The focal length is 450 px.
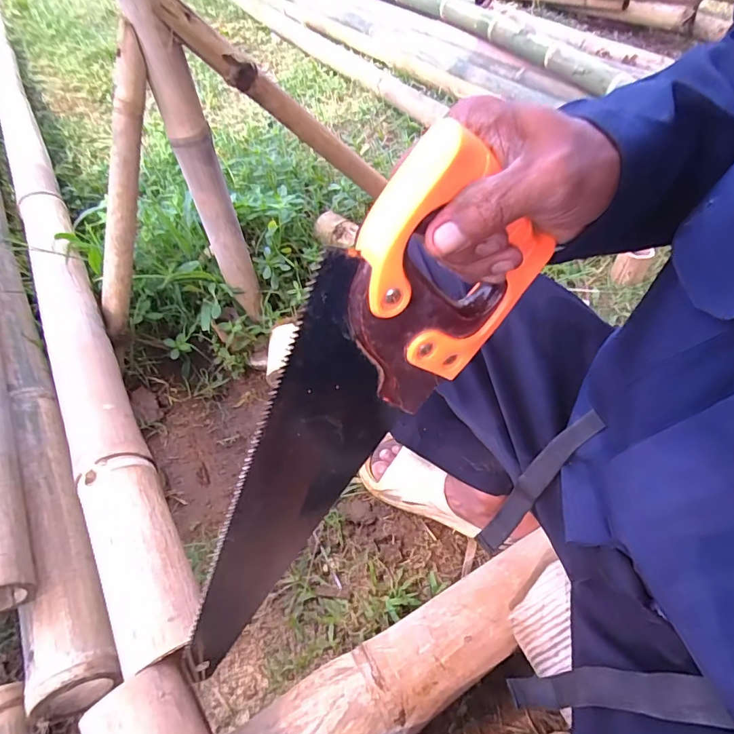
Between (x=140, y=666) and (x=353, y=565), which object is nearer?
(x=140, y=666)

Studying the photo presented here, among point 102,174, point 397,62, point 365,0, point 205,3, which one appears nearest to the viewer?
point 102,174

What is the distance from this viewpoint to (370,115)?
1.280m

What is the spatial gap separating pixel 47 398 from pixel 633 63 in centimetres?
162.7

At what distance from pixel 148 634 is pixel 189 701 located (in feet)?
0.207

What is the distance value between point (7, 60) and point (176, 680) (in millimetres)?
1897

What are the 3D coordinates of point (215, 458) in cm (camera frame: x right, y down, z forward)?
(-24.9, 14.9, 75.6)

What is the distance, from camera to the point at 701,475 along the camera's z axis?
0.752 feet

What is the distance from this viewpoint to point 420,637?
0.479m

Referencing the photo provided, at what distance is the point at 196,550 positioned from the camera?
629 mm

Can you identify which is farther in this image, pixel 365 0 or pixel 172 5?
pixel 365 0

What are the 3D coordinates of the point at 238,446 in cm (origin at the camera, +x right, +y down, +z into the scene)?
(-21.5, 13.2, 77.1)

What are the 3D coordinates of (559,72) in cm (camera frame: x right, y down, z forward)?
(52.8, -80.8, 120.8)

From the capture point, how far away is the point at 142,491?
1.581ft

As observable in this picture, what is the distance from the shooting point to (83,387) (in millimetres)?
552

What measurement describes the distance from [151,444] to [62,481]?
6.83 inches

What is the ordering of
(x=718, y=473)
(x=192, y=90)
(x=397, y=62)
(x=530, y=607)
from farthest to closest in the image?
(x=397, y=62), (x=192, y=90), (x=530, y=607), (x=718, y=473)

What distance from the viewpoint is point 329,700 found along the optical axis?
0.433 m

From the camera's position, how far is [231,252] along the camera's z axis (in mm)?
771

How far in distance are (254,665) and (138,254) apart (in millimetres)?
646

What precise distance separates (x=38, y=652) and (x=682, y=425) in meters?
0.608

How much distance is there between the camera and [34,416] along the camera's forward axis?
0.644m

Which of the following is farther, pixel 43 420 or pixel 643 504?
pixel 43 420
